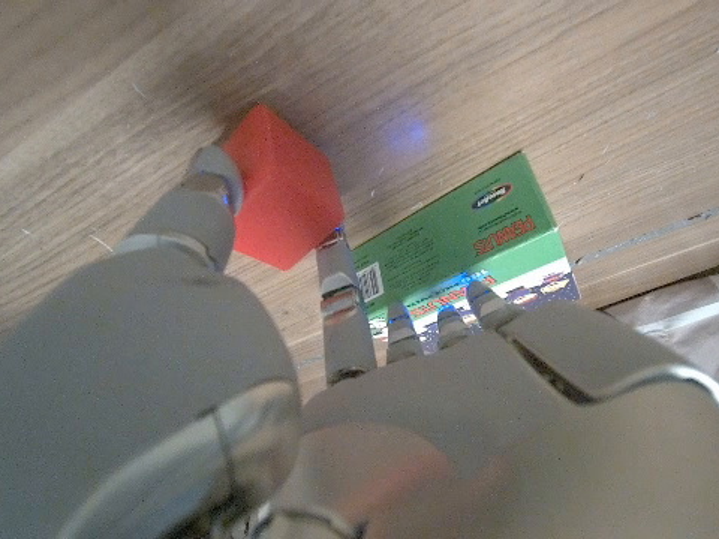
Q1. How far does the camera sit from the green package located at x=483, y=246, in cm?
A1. roughly 19.2 centimetres

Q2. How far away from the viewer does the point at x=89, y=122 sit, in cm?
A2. roughly 14.8 centimetres

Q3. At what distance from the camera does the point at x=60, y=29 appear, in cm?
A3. roughly 12.1 centimetres

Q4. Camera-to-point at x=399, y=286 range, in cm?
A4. roughly 22.2 centimetres

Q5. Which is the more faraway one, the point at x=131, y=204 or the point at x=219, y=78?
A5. the point at x=131, y=204

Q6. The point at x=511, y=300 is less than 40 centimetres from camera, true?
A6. yes

